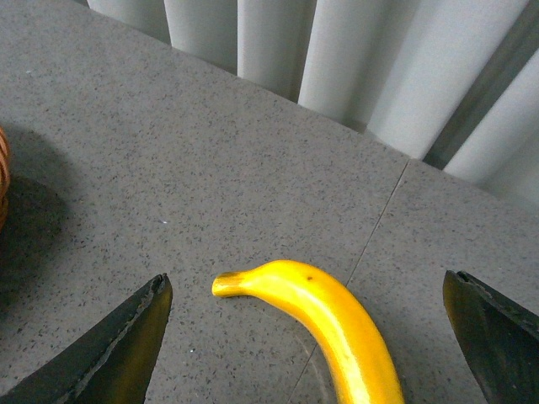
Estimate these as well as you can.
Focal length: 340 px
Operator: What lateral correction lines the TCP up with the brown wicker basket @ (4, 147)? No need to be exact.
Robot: 20 cm to the left
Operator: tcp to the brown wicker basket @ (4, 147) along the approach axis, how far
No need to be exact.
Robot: approx. 15 cm
